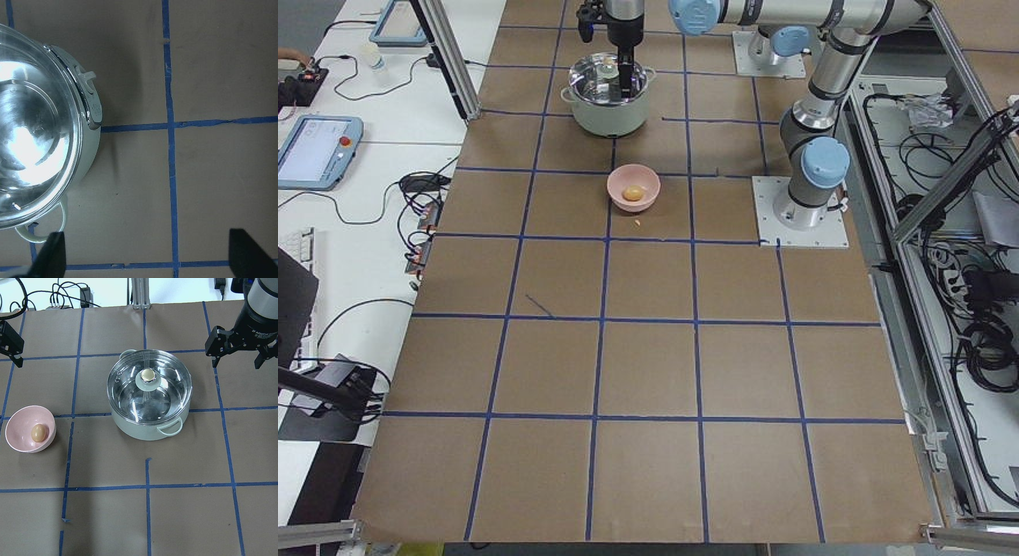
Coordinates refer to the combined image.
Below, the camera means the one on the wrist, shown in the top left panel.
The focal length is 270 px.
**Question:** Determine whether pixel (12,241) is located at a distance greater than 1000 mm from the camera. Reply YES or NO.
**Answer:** NO

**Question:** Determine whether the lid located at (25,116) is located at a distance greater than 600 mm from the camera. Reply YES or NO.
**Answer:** NO

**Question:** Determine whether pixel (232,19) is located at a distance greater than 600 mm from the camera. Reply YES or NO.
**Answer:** NO

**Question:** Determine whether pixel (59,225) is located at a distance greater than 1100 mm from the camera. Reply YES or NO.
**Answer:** NO

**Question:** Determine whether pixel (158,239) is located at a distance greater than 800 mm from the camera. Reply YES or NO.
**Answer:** NO

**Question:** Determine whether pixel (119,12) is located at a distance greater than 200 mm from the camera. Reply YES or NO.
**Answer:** YES

